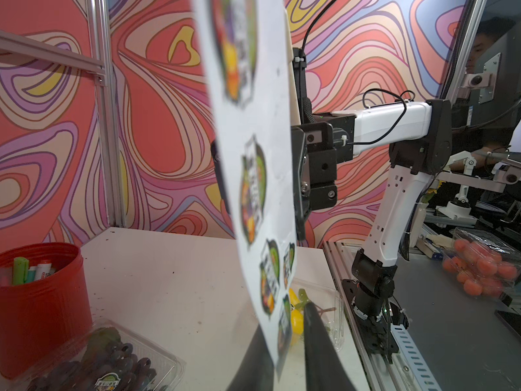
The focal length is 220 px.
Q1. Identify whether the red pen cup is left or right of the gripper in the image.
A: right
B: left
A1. B: left

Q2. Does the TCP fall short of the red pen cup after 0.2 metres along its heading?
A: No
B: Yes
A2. A: No

